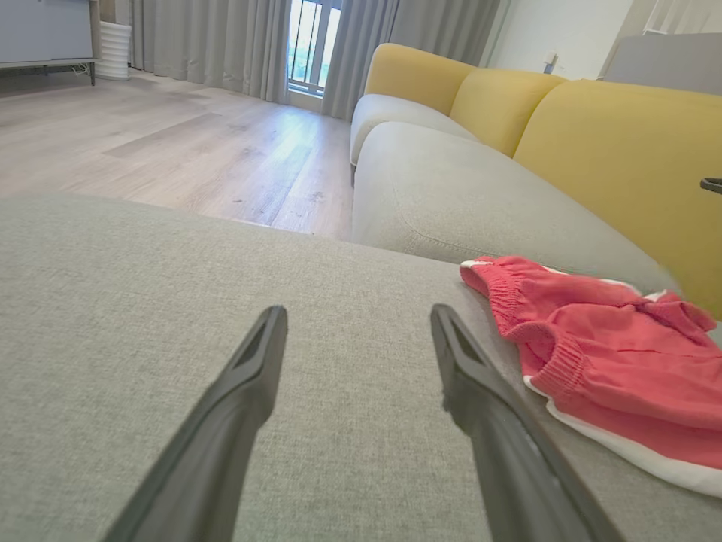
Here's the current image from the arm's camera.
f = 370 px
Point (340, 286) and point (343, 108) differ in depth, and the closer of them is point (340, 286).
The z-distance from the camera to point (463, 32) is 3.15 metres.
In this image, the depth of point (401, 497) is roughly 0.15 metres.
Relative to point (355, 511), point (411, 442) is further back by 0.03 metres.
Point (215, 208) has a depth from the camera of 1.21 metres.
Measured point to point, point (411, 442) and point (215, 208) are 1.19 metres apart.
